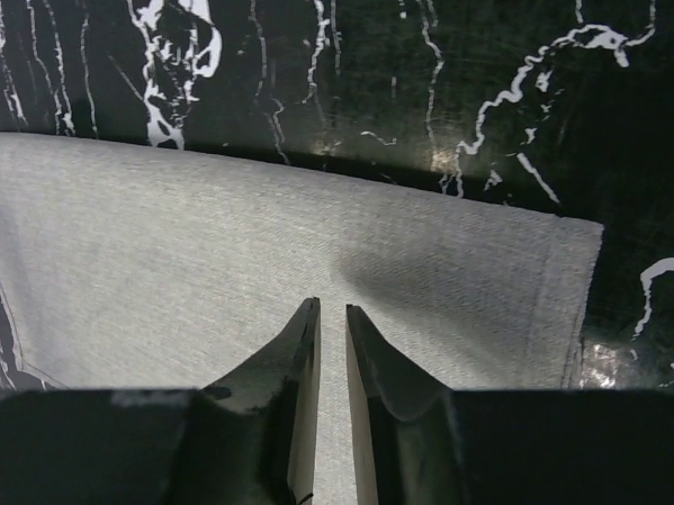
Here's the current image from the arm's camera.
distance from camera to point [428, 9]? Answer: 12.7 cm
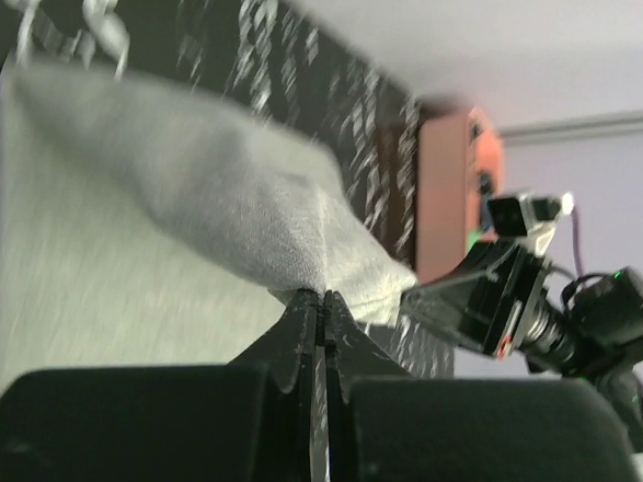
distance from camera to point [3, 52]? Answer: 21.3 cm
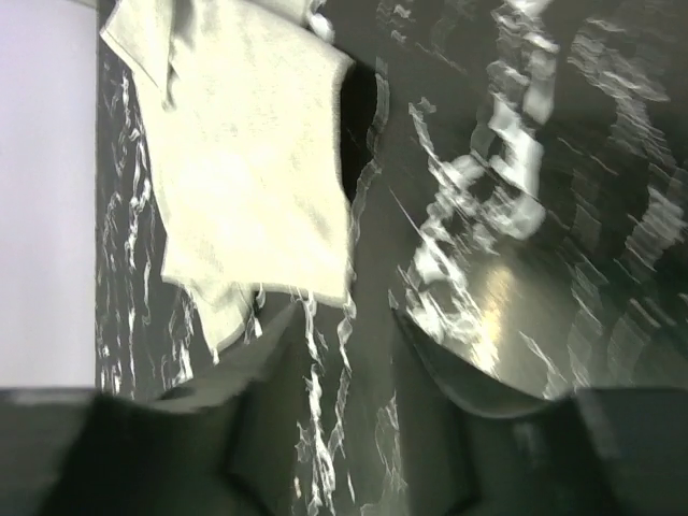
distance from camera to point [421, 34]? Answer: 23.2 cm
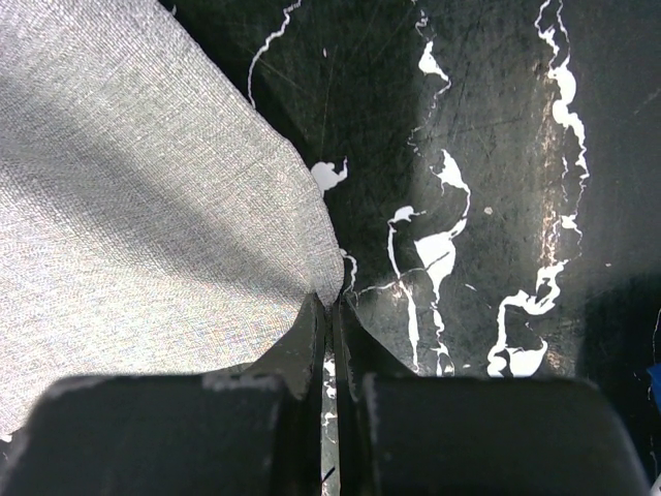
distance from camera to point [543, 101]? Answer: 12.2 cm
